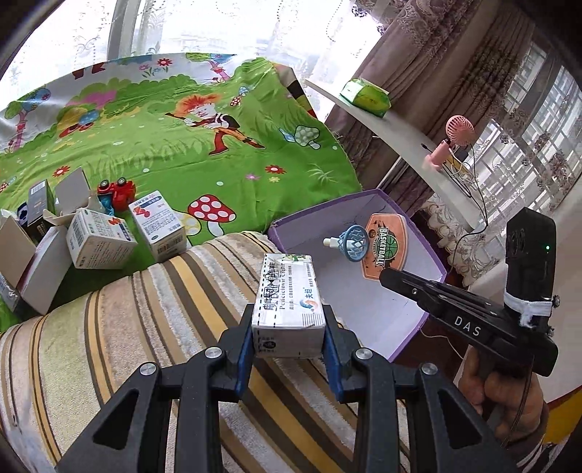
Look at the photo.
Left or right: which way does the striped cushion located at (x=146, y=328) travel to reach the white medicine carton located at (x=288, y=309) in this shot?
Right
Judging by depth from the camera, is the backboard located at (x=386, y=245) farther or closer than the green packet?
Closer
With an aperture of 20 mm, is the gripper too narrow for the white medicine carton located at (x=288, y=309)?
Yes
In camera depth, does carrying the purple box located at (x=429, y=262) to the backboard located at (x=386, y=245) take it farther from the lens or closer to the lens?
Closer
